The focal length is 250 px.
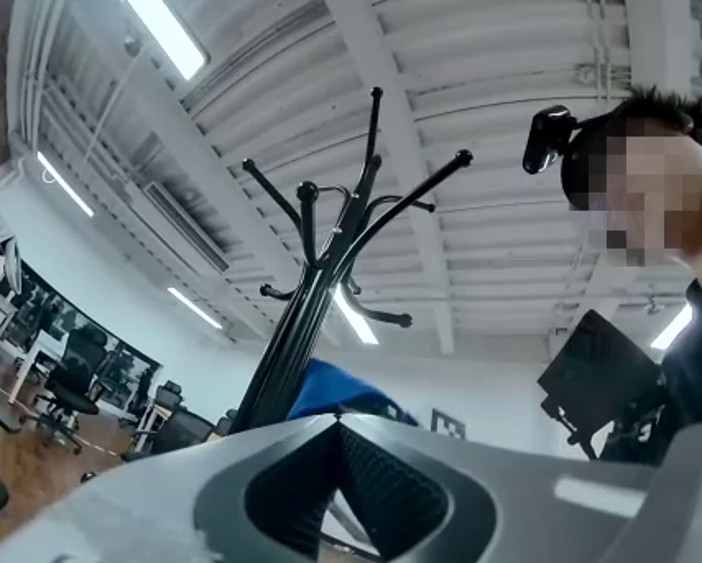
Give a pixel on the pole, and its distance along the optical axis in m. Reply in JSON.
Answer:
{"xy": [291, 341], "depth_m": 0.257}

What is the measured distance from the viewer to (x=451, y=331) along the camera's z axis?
9.079ft

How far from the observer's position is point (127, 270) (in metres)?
3.551

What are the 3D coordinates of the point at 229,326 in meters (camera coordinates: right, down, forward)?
(-2.479, 0.917, 4.674)

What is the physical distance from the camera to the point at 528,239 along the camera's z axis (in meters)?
1.914

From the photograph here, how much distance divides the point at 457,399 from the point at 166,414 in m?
3.739

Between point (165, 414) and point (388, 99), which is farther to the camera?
point (165, 414)

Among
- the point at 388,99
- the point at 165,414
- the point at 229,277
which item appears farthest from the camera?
the point at 229,277

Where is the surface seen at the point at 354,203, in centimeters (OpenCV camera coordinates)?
(0.6, -12.9, 40.1)

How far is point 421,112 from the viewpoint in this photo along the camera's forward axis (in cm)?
144.5

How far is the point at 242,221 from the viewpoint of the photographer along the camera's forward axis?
236.0cm

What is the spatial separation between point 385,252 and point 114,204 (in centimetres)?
435.4

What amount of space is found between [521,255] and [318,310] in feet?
7.928

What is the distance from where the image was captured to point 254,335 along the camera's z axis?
4637mm

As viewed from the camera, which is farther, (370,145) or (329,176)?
(329,176)

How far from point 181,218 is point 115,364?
3.382 metres

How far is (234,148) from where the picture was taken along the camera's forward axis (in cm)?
197.5

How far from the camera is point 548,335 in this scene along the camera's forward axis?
276.5 cm
